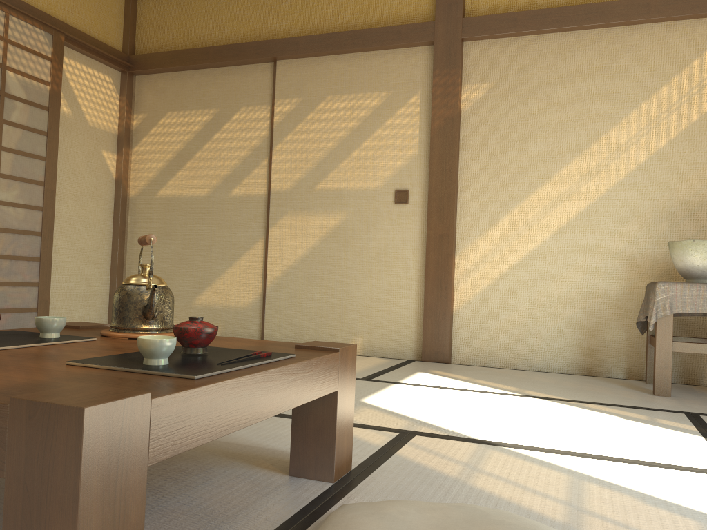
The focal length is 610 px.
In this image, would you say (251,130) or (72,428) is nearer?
(72,428)

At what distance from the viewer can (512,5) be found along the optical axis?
4144mm

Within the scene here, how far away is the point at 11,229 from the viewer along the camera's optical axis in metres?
4.15

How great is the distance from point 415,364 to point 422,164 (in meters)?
1.40

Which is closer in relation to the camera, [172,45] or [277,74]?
[277,74]

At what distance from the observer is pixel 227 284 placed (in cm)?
488

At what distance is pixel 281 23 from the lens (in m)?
4.77

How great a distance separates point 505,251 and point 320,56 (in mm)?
2038

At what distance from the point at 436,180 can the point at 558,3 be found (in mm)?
1394

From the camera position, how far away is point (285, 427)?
216 cm

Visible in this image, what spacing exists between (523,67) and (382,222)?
1412 mm

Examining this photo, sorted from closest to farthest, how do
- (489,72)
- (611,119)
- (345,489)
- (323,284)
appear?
(345,489), (611,119), (489,72), (323,284)

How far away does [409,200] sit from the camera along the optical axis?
4353 mm

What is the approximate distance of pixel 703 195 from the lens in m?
3.70

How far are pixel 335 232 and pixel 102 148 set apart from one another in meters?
2.13

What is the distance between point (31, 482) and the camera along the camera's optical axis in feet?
2.64

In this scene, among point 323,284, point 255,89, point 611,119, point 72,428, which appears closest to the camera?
point 72,428

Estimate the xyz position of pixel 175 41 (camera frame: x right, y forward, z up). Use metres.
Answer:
(-1.49, 5.12, 1.87)

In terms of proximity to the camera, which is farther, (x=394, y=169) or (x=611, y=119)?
(x=394, y=169)

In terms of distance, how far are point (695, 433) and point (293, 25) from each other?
3.89 metres

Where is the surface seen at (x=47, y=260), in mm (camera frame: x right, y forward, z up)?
(-2213, 4435, 33)

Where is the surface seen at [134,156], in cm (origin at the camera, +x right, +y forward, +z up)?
(-188, 526, 93)

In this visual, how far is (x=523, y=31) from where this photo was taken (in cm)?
404
